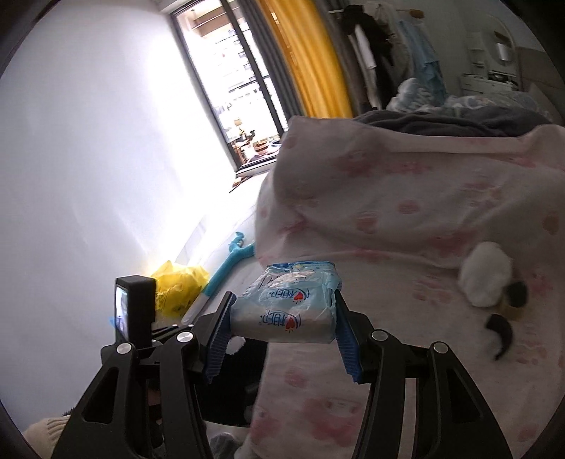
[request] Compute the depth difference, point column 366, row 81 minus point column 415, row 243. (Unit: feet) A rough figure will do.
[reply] about 3 ft
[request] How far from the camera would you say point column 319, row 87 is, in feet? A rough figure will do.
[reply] about 5 ft
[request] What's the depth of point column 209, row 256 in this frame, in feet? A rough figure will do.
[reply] about 4 ft
